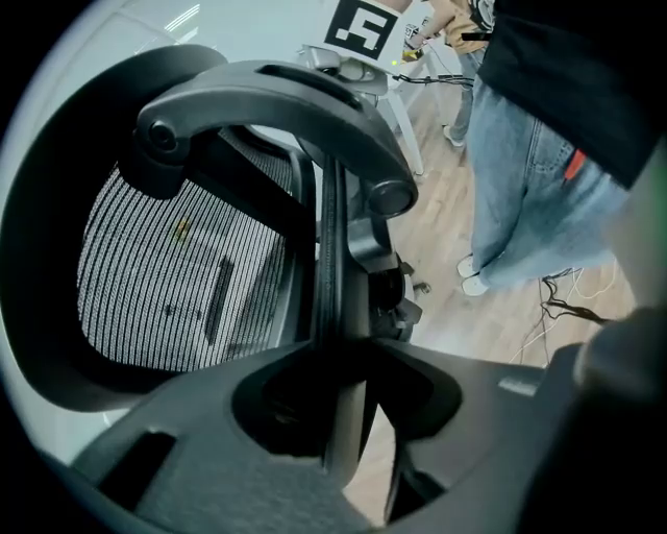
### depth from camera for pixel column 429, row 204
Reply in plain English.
Around 39.9 in.

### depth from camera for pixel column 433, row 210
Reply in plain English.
Around 39.1 in.

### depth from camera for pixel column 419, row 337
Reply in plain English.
Around 33.3 in.

